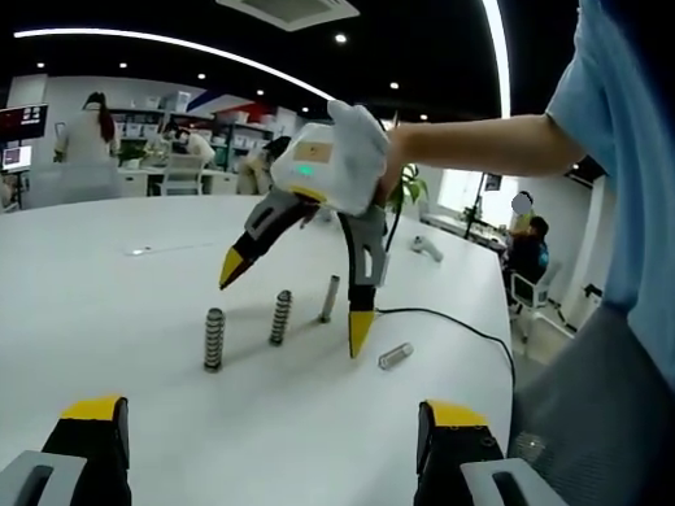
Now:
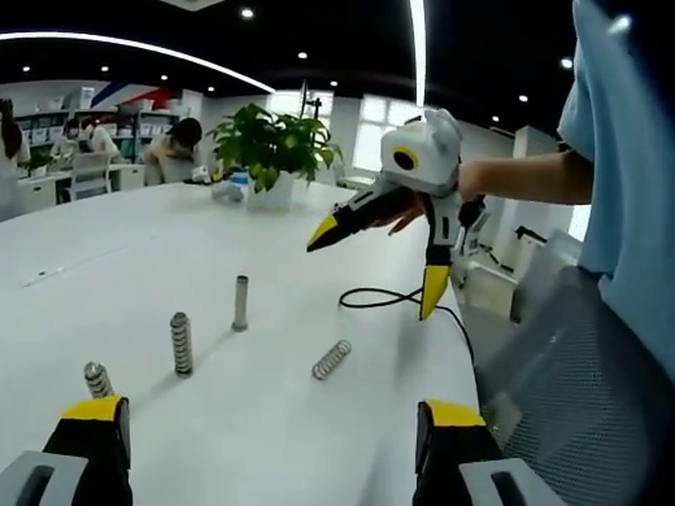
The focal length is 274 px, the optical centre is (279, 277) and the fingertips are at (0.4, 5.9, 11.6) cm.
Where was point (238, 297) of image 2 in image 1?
[329, 293]
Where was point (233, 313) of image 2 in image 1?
[321, 306]
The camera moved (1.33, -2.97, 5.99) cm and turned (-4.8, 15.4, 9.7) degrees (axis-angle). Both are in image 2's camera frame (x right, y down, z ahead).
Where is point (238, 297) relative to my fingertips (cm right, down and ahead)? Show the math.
Same point in image 1: (329, 293)
Lens distortion: small
Corrected for the turn = (329, 293) rotated by (4.8, -15.4, -9.7) degrees = (255, 268)
Shift in y = 268 − 297 = -29 px
Pixels from centre = 268 − 277 = -9 px
Depth = (focal length × move down − pixels from centre × move ahead) / shift = (274 × (-2.97) − (-9) × 5.99) / (-29) = (-813.78 − (-53.91)) / (-29) = -759.87 / (-29) = 26.2 cm
Right of the camera = (x − centre x) × depth / focal length = (238 − 279) × 26.2 / 274 = -3.9 cm
Down from the camera = (y − centre y) × depth / focal length = (297 − 277) × 26.2 / 274 = 1.9 cm
From the fingertips = (right, down, depth) − fingertips = (-3.9, 1.9, 26.2) − (0.4, 5.9, 11.6) = (-4.3, -4.0, 14.6) cm
Between the fingers? no
